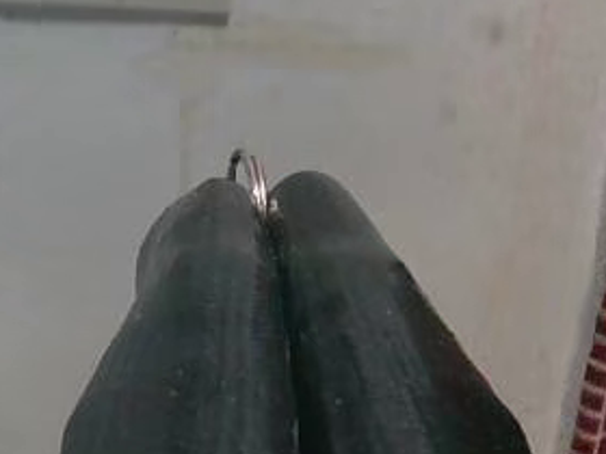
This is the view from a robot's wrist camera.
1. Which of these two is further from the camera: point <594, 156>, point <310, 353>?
point <594, 156>
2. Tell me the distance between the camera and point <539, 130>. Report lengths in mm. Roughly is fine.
597
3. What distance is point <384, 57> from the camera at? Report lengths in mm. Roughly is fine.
567
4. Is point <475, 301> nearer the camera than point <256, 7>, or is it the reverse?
point <256, 7>
